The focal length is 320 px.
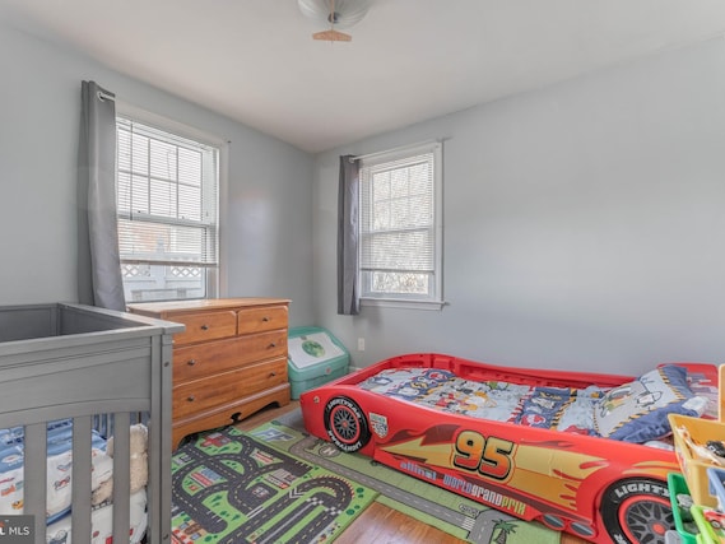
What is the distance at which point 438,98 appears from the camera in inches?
98.8

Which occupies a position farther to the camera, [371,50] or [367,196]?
[367,196]

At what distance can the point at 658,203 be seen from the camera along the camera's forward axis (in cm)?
204

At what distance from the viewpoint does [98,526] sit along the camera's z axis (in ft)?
2.96

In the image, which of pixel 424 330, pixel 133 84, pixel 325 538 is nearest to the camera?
pixel 325 538

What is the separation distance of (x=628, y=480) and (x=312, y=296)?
2.90 meters

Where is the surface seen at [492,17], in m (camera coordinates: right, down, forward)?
(0.68, -1.34, 1.69)

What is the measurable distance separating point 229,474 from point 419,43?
8.69 ft

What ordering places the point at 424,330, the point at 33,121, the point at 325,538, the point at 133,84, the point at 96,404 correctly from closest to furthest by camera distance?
the point at 96,404
the point at 325,538
the point at 33,121
the point at 133,84
the point at 424,330

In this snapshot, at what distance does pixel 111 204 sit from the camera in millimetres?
1980

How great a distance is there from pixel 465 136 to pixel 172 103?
7.67 feet

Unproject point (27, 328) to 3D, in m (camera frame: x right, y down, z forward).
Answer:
(-1.82, 0.31, 1.68)

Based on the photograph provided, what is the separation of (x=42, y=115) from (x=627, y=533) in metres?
3.47

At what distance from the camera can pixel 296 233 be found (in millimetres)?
3417

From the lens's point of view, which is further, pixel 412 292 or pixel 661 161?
pixel 412 292

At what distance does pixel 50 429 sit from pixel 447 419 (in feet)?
5.28

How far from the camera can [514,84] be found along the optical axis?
234cm

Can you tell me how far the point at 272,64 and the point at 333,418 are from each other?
7.53 ft

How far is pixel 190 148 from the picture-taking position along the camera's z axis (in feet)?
8.42

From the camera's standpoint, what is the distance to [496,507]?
4.78ft

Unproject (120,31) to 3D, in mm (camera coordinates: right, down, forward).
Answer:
(-1356, -1346, 1740)

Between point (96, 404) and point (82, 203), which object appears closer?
point (96, 404)

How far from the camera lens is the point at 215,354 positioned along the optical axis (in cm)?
208
